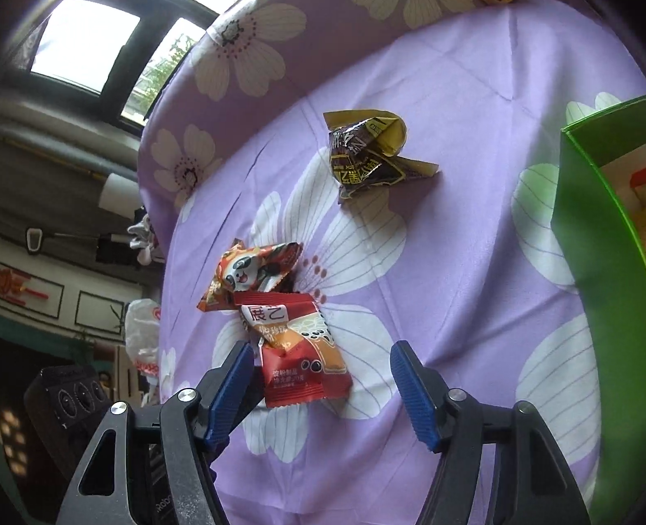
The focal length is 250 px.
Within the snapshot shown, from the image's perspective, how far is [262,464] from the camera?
0.551 feet

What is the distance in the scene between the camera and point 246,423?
0.642 ft

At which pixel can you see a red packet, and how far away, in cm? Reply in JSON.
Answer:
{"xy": [301, 355], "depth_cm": 12.7}

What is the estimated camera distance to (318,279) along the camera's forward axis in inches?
7.52

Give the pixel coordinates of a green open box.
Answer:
[593,244]

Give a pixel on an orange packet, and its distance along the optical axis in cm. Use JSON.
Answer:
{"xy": [251, 273], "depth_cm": 19.4}

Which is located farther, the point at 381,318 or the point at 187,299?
the point at 187,299

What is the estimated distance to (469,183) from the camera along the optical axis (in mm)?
132

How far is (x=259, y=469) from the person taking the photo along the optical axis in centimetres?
16.8

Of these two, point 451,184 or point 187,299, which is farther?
point 187,299

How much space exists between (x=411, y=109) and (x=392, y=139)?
6.8cm

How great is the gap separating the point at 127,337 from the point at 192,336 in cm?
51.7

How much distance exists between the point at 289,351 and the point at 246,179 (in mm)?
263

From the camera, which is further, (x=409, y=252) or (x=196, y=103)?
(x=196, y=103)

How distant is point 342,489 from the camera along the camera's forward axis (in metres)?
0.118

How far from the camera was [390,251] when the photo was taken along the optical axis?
158 millimetres

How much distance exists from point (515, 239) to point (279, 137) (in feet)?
0.957

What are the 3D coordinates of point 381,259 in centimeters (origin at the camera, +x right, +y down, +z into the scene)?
(3.7, -0.2, 16.1)

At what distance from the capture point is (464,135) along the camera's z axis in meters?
0.141

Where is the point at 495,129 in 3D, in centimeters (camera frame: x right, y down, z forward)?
(11.4, -9.0, 12.3)
